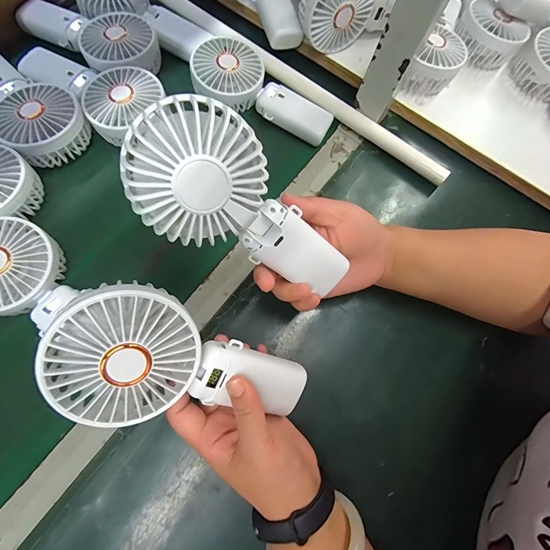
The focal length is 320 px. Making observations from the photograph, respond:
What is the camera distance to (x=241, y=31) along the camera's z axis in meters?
0.408

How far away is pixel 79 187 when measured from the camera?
34.8 centimetres

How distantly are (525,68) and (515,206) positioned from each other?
189mm

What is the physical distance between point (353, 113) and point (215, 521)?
0.456m

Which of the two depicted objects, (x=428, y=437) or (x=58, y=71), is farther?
(x=58, y=71)

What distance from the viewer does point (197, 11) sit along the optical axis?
412 mm

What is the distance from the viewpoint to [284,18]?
39.5 cm

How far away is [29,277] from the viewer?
0.279m

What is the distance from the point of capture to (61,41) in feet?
1.262

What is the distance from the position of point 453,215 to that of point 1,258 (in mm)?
478

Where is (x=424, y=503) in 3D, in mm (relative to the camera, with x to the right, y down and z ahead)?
(137, 209, 289)

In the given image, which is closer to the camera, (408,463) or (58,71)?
(408,463)

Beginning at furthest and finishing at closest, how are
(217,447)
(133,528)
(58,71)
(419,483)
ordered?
1. (58,71)
2. (419,483)
3. (133,528)
4. (217,447)

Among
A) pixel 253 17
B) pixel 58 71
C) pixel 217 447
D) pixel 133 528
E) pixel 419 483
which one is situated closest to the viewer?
pixel 217 447

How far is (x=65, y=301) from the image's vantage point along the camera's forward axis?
28.6 cm

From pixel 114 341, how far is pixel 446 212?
0.385m

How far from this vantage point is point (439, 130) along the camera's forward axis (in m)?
0.399

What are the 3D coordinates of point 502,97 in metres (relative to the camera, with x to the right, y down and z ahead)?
(0.310, -0.241, 0.430)

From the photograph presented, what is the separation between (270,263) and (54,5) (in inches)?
17.39

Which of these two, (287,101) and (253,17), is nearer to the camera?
(287,101)

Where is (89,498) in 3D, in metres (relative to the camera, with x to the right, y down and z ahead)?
(-0.152, 0.183, 0.258)

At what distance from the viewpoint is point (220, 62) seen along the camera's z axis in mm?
372

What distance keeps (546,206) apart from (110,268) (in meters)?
0.526
